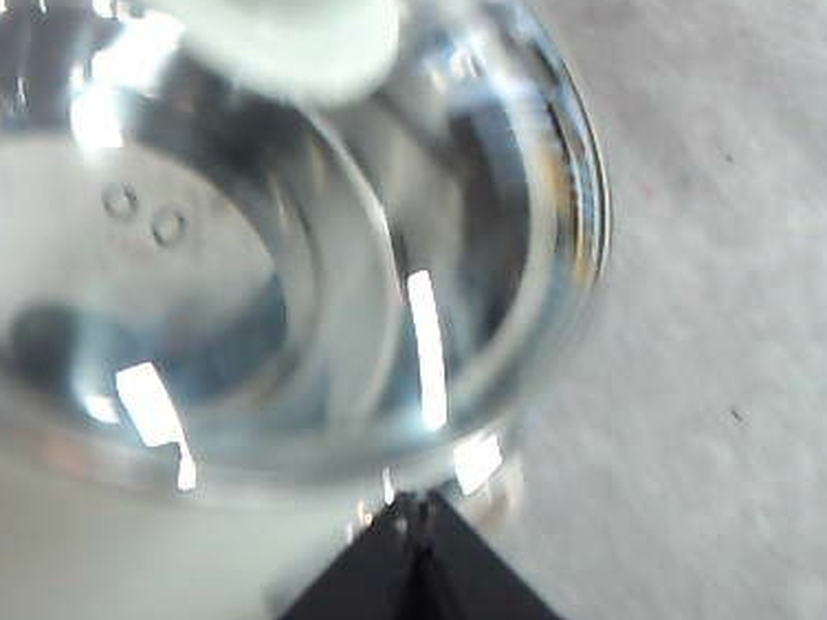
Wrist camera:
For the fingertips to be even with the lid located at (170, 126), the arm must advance 25.9 cm.
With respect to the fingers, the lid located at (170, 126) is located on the left.
